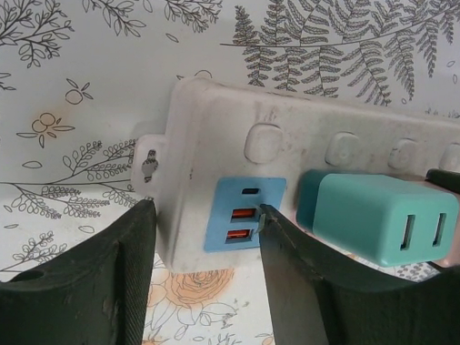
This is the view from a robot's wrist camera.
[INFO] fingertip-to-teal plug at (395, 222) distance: 7.0 centimeters
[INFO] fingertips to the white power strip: 3.8 centimeters
